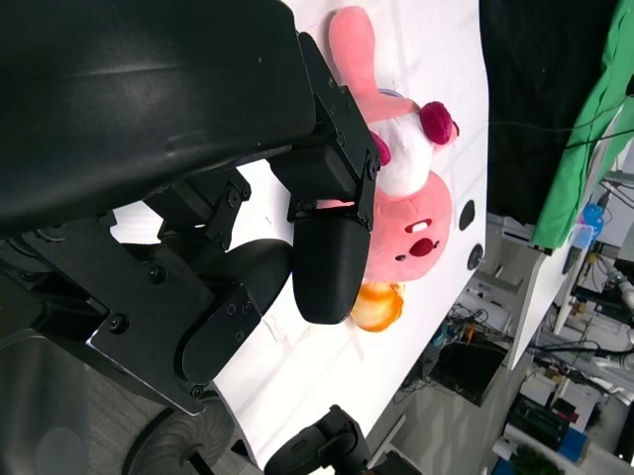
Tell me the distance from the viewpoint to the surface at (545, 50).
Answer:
73.1 centimetres
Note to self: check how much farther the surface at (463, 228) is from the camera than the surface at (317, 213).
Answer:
58.7 centimetres
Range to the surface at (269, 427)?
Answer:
46.1 centimetres
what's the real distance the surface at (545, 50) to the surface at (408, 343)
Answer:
60.6 centimetres
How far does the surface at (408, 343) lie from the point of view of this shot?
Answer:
71.2 centimetres
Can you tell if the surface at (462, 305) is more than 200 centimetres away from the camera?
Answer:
yes
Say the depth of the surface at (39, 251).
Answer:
6.8 centimetres
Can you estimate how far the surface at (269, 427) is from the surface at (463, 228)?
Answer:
47.7 centimetres
